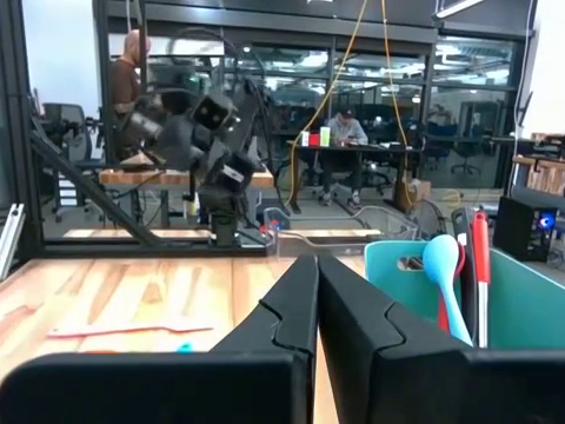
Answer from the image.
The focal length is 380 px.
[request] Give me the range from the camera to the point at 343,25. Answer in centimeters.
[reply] Roughly 436.0cm.
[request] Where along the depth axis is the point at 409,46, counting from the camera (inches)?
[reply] 177.0in or so.
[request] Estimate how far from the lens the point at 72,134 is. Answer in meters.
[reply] It's about 2.023m away.
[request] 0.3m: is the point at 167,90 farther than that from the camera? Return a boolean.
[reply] true
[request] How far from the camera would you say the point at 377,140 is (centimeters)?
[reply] Estimated at 468.4cm.
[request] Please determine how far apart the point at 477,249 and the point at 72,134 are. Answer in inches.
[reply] approx 82.4in
